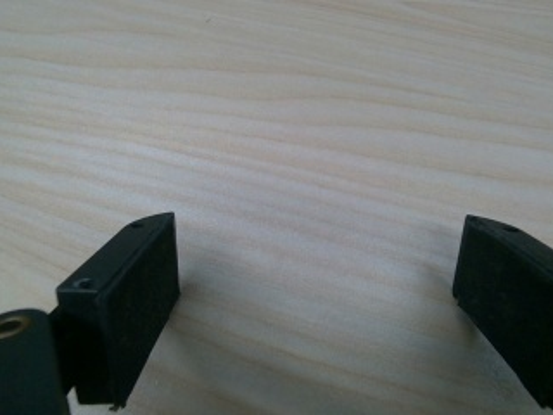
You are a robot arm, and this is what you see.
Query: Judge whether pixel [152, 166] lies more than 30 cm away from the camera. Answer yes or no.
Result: no
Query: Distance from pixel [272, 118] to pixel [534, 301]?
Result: ~9.6 cm
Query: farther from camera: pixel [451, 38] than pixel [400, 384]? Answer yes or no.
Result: yes
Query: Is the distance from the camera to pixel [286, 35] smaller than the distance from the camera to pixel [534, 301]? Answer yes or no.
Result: no
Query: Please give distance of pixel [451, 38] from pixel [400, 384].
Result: Around 13.8 cm, point to point.
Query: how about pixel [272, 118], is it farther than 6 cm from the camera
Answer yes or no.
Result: yes
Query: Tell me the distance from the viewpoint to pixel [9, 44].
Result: It's roughly 15.5 cm from the lens.
